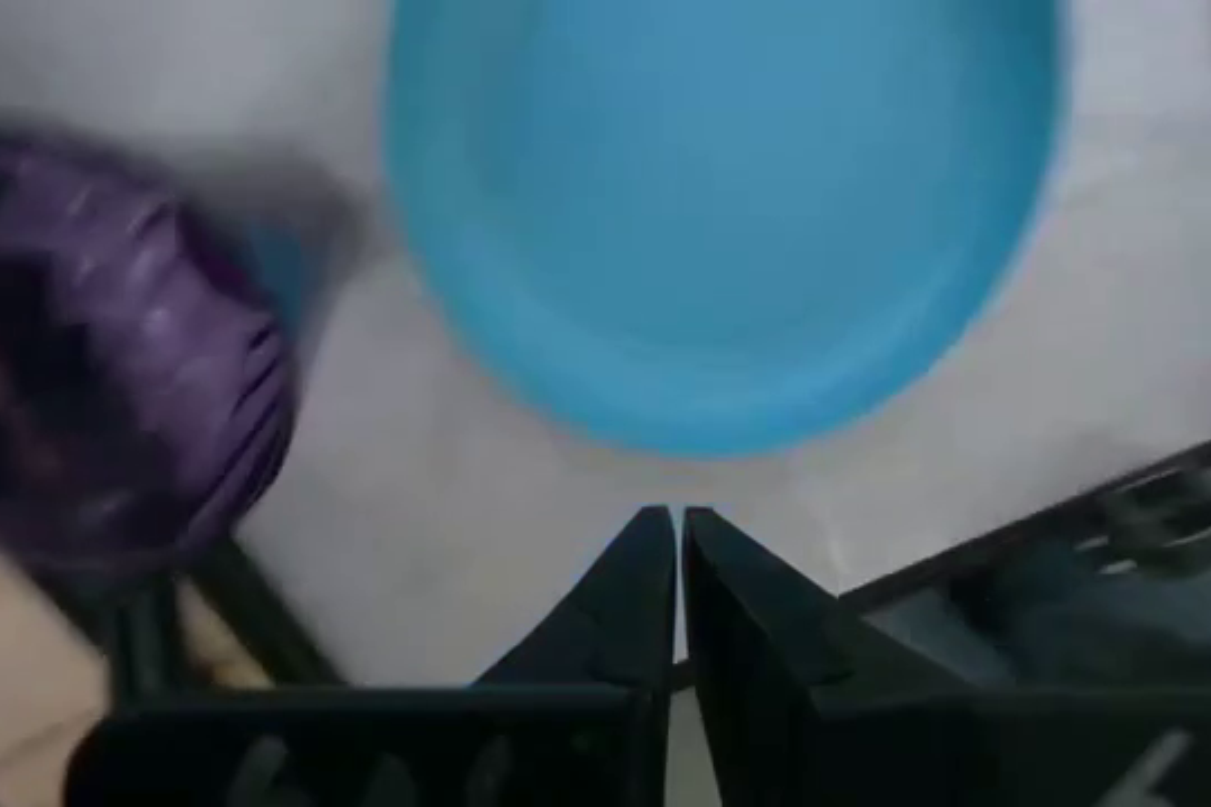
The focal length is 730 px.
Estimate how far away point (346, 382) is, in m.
0.321
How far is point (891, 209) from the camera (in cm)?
33.5
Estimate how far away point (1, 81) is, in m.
0.251
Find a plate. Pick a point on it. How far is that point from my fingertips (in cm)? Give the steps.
Where the fingertips would meet: pixel (679, 536), depth ≈ 11.0 cm
Plate: pixel (718, 182), depth ≈ 31.4 cm
Forward = object depth - fingertip depth = 31.4 - 11.0 = 20.4 cm
Right of the fingertips ≈ 3.6 cm
Down from the fingertips ≈ -11.7 cm
Distance = √(forward² + right² + down²) = √(20.4² + 3.6² + (-11.7)²) = 23.8 cm
